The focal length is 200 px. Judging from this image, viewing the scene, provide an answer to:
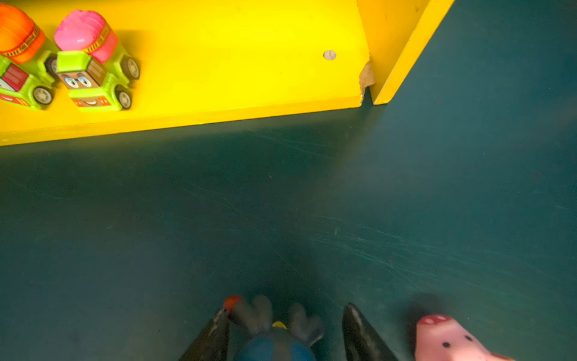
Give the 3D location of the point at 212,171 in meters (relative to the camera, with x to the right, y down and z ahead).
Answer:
(-0.050, -0.018, 0.139)

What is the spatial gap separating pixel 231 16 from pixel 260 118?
0.271ft

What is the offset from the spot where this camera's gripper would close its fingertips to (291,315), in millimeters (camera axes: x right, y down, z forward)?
(5, 9, 19)

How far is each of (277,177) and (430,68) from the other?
0.146 m

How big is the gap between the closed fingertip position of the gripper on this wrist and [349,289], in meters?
0.047

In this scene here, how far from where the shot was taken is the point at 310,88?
0.141m

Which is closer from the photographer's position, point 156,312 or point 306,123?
point 156,312

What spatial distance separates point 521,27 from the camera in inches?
6.56

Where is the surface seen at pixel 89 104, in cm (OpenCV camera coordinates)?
(-12.3, -5.7, 12.8)

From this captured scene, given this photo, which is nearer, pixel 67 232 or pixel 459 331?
pixel 459 331

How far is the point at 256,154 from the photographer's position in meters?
0.142

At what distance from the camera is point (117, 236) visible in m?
0.130

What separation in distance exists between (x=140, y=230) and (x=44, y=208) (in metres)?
0.069

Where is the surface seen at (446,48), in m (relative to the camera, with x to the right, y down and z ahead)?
(0.130, -0.113, 0.162)

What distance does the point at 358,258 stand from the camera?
0.124 m

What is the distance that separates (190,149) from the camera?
0.144 metres

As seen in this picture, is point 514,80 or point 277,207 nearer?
point 277,207

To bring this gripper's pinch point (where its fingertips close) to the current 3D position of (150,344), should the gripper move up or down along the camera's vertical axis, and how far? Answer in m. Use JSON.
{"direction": "down", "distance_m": 0.026}

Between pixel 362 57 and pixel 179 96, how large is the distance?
13.3 centimetres

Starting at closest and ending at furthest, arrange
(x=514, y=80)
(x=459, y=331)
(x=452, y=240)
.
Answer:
(x=459, y=331) < (x=452, y=240) < (x=514, y=80)

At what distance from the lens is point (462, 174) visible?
136mm

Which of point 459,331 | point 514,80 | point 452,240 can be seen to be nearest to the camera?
point 459,331

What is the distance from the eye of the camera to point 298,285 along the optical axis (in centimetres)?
12.1

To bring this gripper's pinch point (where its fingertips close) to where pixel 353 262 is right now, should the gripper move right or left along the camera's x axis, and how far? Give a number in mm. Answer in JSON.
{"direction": "right", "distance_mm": 43}

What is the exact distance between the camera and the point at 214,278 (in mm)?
123

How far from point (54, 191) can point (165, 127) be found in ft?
0.273

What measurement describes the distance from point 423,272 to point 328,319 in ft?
0.207
